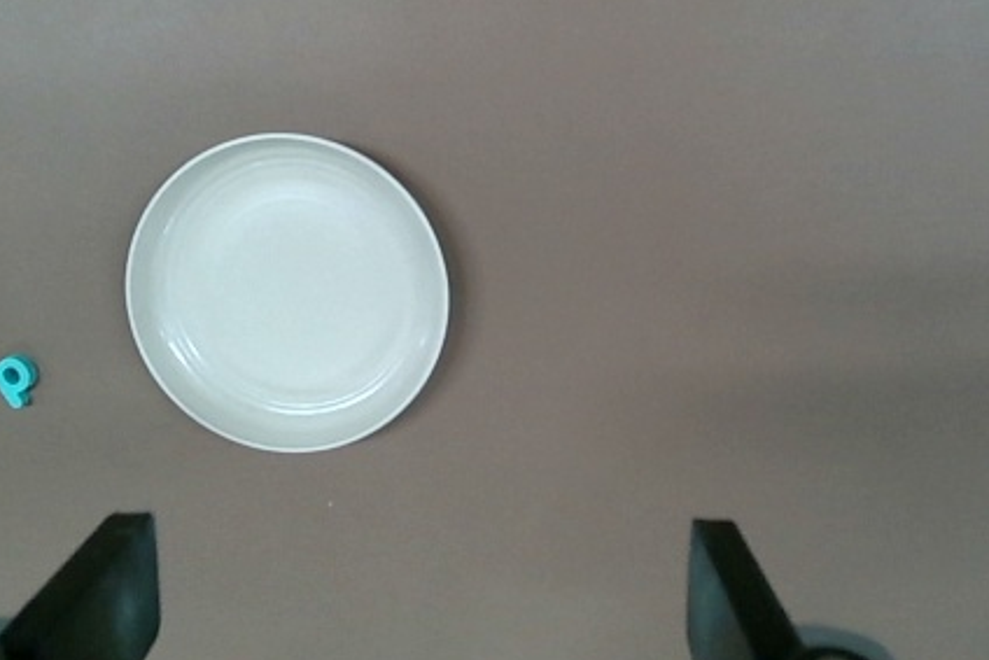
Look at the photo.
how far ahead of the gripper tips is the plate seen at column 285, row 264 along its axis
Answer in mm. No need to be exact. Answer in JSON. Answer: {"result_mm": 401}
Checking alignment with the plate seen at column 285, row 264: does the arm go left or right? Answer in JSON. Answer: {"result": "left"}
